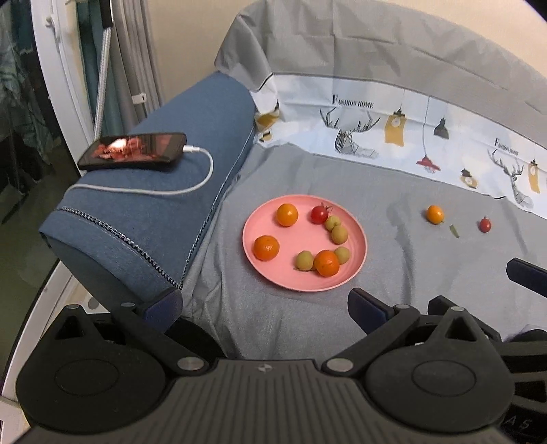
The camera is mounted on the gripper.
> I want to know how far pixel (260, 375) is from the camera.
A: 0.032 m
B: 0.056 m
B: 0.056 m
> Looking at this photo, what's the depth of pixel (432, 256)?
A: 3.622 m
B: 0.395 m
C: 0.826 m
D: 1.730 m
B: 0.395 m
> Answer this for the image: pixel (412, 99) closer to the camera than pixel (380, 294)?
A: Yes
B: No
B: No
> Estimate depth: pixel (213, 96).
A: 0.511 m
B: 1.037 m
A: 0.511 m
> camera to pixel (139, 266) distance pls
A: 0.151 m
B: 0.248 m
B: 0.248 m
> How far away does pixel (403, 193) sit from the point where this was shot?
A: 0.521 m
B: 0.305 m
C: 0.178 m
D: 0.891 m
A: 0.521 m
> Distance of pixel (213, 96) relative to pixel (412, 99)?
A: 0.558 m
B: 1.317 m
C: 2.024 m
D: 0.858 m
A: 0.558 m
